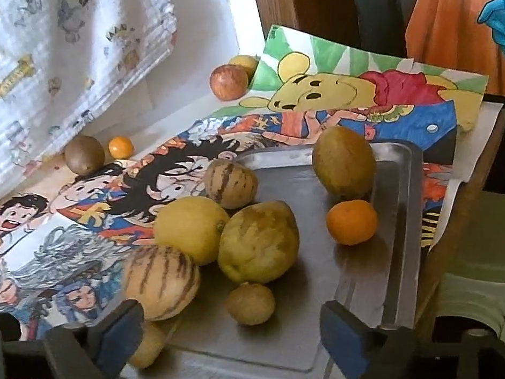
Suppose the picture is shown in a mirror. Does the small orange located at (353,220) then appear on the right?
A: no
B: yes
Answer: A
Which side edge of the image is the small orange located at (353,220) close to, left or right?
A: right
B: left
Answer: A
